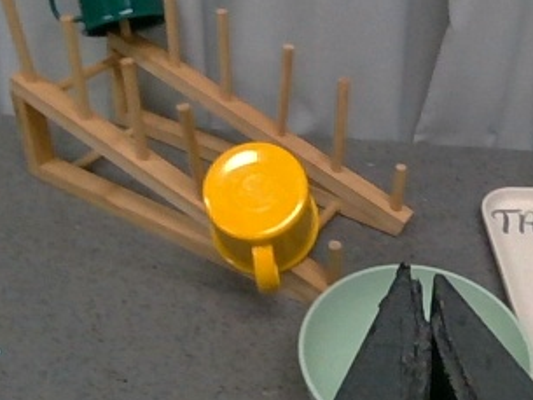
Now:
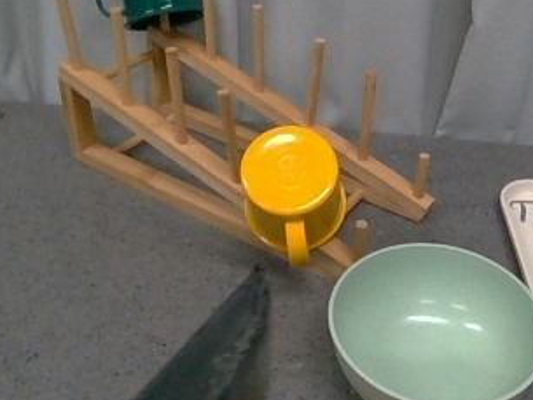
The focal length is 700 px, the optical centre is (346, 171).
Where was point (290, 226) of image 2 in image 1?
[258, 250]
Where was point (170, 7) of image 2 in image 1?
[130, 13]
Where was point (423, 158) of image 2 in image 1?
[400, 169]
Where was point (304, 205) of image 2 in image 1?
[272, 228]
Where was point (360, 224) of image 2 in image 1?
[334, 245]
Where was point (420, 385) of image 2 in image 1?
out of view
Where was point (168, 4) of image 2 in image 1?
[128, 9]
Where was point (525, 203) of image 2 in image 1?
[507, 212]
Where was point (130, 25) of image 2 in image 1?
[87, 31]
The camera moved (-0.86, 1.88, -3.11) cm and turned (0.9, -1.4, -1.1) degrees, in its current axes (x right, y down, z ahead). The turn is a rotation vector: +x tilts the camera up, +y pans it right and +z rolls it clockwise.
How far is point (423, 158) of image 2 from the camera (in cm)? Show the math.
In image 1: (400, 169)
Lens distortion: small
Without the rotation = (400, 169) rotated by (-0.9, 1.4, 1.1) degrees = (417, 181)
Shift in y = 181 - 158 = 23 px
Pixels from centre = 181 - 171 = 10 px
Depth = (focal length * move down - pixels from centre * move ahead) / shift = (700 * 1.88 - 10 * (-3.11)) / 23 = (1316 - (-31.1)) / 23 = 1347.1 / 23 = 58.6 cm
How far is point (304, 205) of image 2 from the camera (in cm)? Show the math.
In image 1: (272, 228)
Lens distortion: small
Without the rotation = (272, 228) rotated by (-0.9, 1.4, 1.1) degrees = (288, 238)
Shift in y = 238 - 205 = 33 px
Pixels from centre = 238 - 171 = 67 px
Depth = (focal length * move down - pixels from centre * move ahead) / shift = (700 * 1.88 - 67 * (-3.11)) / 33 = (1316 - (-208.37)) / 33 = 1524.37 / 33 = 46.2 cm
